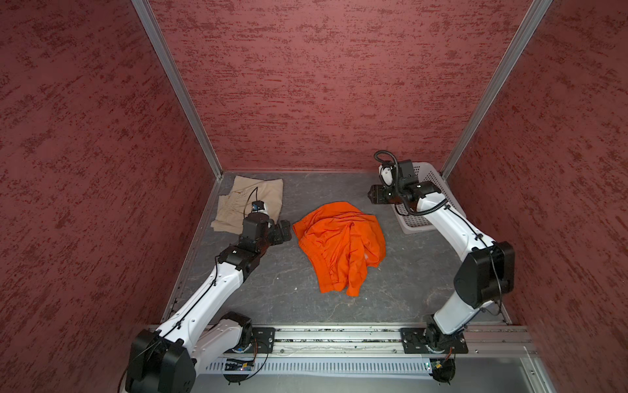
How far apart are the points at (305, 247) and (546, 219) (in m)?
0.778
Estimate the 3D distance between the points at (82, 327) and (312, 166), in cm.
98.9
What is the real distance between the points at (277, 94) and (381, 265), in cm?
78.9
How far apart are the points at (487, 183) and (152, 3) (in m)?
1.345
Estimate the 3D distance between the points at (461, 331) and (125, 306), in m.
0.943
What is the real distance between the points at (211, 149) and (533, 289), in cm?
138.0
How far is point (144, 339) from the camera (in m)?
0.397
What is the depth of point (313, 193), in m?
1.158
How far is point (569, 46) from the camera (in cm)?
65.5
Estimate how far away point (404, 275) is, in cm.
89.1
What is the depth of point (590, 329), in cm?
59.2
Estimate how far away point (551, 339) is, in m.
0.693
